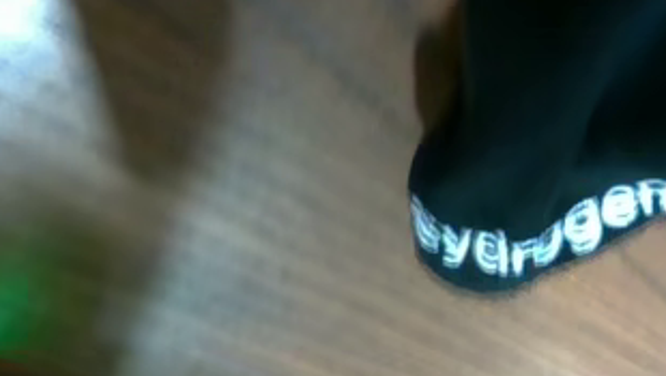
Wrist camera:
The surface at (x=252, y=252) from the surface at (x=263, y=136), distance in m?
It comes to 0.03 metres.
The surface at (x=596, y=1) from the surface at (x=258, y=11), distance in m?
It comes to 0.06 metres.
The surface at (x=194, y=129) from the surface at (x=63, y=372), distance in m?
It comes to 0.07 metres.
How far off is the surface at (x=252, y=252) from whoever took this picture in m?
Looks like 0.15 metres.
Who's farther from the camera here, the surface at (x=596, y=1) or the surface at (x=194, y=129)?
The farther one is the surface at (x=194, y=129).
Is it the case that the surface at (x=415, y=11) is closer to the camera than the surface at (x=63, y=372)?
Yes
